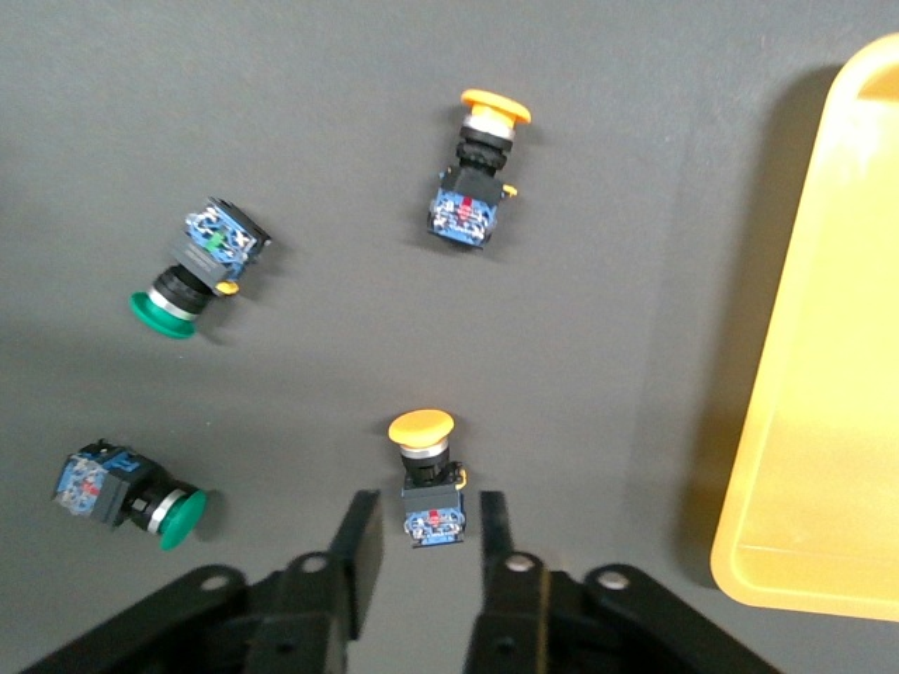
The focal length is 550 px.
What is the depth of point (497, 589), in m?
0.11
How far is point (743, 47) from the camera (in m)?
0.30
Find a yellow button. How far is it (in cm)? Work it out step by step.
Pixel: (419, 428)
Edge pixels: (389, 428), (453, 428)
Size in pixels = 453 - 389 = 64 px
Actual size ≈ 3.8 cm
Distance from the camera = focal length × actual size / size in pixels = 550 × 3.8 / 64 = 32.7 cm
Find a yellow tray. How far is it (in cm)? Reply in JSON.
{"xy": [806, 541], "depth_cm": 36.3}
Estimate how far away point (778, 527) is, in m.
0.36
